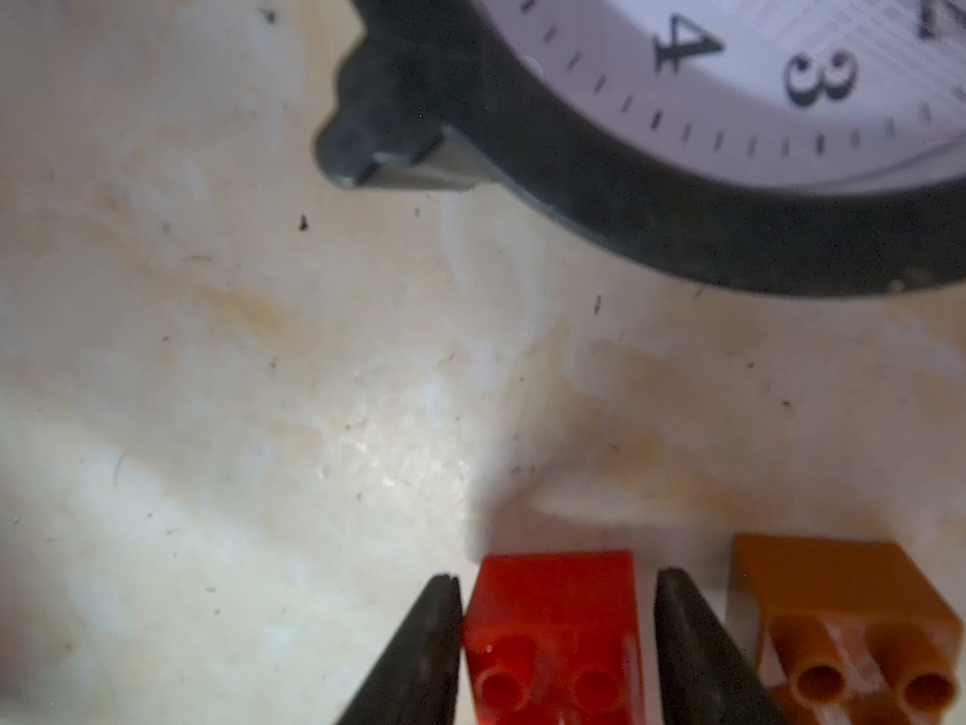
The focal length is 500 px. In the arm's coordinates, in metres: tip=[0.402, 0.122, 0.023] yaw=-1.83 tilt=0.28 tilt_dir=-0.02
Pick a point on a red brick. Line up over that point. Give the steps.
Red brick: at (559, 666)
Spot straight below the gripper: (552, 619)
Gap right in the picture: about 0.001 m
Gap up in the picture: about -0.002 m
Picture right, in the arm's axes = (cos(yaw), sin(yaw)) = (cos(-1.83), sin(-1.83)) = (-0.256, -0.967)
Picture up, in the arm's axes = (-sin(yaw), cos(yaw)) = (0.967, -0.256)
Move = gap right * picture right + gap up * picture up = 0.001 * (-0.256, -0.967) + (-0.002) * (0.967, -0.256) = (-0.002, 0.000) m
New position = tip + move = (0.402, 0.122) + (-0.002, 0.000) = (0.400, 0.122) m
Distance to move = sqrt((-0.002)^2 + 0.000^2) = 0.002 m
Lined up before moving (within 0.02 m)? 0.002 < 0.02, so yes
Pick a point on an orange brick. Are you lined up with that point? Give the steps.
Orange brick: at (844, 612)
Spot straight below the gripper: (552, 619)
Gap right in the picture: about 0.049 m
Gap up in the picture: about 0.011 m
Picture right, in the arm's axes = (cos(yaw), sin(yaw)) = (cos(-1.83), sin(-1.83)) = (-0.256, -0.967)
Picture up, in the arm's axes = (-sin(yaw), cos(yaw)) = (0.967, -0.256)
Move = gap right * picture right + gap up * picture up = 0.049 * (-0.256, -0.967) + 0.011 * (0.967, -0.256) = (-0.002, -0.050) m
New position = tip + move = (0.402, 0.122) + (-0.002, -0.050) = (0.400, 0.072) m
Distance to move = sqrt((-0.002)^2 + (-0.050)^2) = 0.050 m
Lined up (within 0.02 m)? 0.050 >= 0.02, so no
